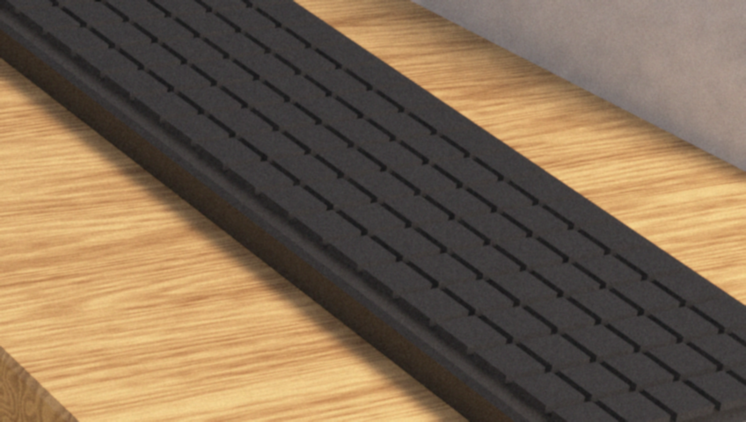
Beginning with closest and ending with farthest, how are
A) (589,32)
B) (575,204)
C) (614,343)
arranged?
(614,343)
(575,204)
(589,32)

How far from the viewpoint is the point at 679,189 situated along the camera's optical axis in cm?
117.3

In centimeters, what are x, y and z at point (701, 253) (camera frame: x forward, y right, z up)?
(112.6, 11.6, -1.5)

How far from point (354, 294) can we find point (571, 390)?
84mm

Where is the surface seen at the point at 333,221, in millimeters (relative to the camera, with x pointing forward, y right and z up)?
(1055, -13, -3)

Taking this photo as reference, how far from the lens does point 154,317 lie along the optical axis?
1007 mm

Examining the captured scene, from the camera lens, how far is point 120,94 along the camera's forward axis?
1122 millimetres

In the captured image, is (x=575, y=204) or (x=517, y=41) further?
(x=517, y=41)

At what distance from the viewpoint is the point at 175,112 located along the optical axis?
1110mm

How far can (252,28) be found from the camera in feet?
3.914

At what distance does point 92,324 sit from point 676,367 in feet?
0.604

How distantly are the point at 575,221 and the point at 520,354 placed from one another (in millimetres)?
107

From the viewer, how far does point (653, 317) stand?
1.035 meters

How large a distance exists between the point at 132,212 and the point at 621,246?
166 millimetres

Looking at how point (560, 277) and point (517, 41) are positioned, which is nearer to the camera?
point (560, 277)

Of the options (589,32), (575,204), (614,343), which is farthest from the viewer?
(589,32)

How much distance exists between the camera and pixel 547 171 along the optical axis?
3.709 feet

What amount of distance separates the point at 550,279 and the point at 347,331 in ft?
0.236

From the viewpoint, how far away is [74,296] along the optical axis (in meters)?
1.010

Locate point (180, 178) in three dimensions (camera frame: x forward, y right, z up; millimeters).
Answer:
(1084, -65, 11)

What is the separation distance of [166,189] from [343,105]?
0.274 ft

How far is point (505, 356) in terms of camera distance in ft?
3.248

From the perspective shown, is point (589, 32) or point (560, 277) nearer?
point (560, 277)
